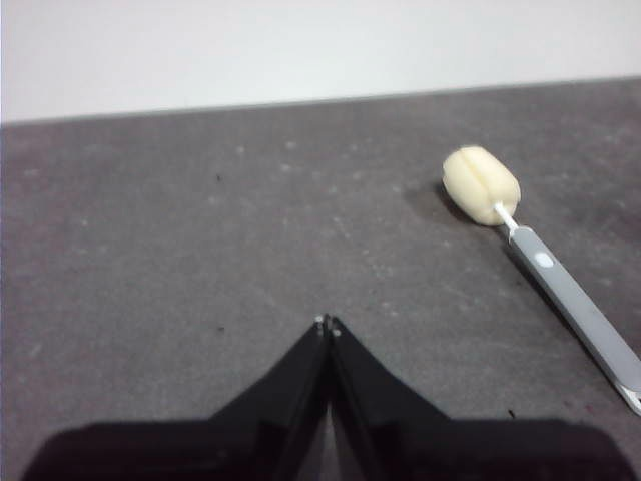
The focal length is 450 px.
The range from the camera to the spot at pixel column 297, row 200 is 45.4 cm.
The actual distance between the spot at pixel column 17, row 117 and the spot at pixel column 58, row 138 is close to 12.6 cm.
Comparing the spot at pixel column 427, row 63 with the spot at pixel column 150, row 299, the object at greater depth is the spot at pixel column 427, row 63.
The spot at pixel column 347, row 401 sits 9.2 cm from the camera.
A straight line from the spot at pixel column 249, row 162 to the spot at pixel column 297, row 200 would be 11.4 cm long.
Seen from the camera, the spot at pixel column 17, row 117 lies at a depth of 66.8 cm.
